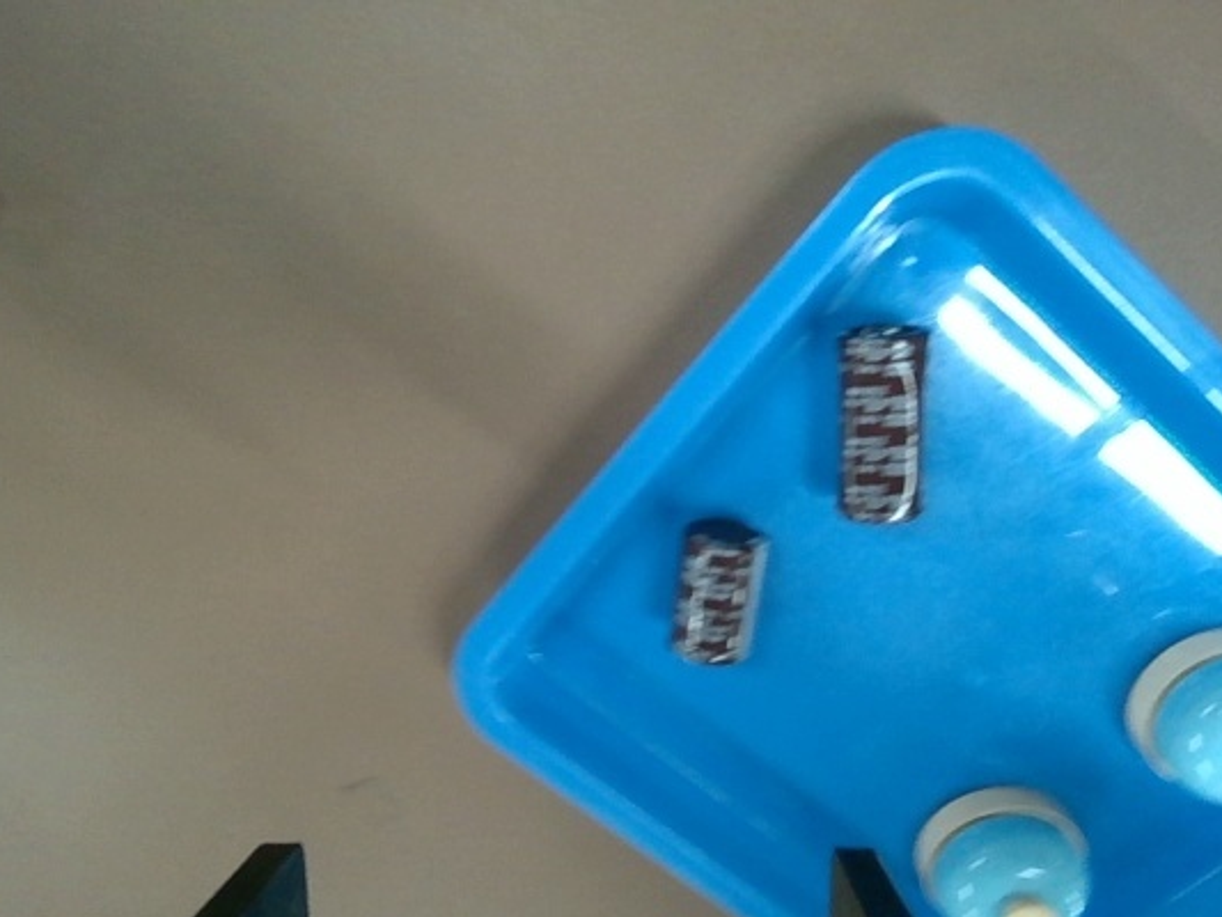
Prompt: Teleop here, how wide is one of the capacitors so I can set the jaws in cm? Tell me briefly.
Response: Something like 2.9 centimetres.

Prompt: what is distance of the bells to the camera
Use cm. Answer in a sentence.
Response: It's roughly 33.9 centimetres from the lens.

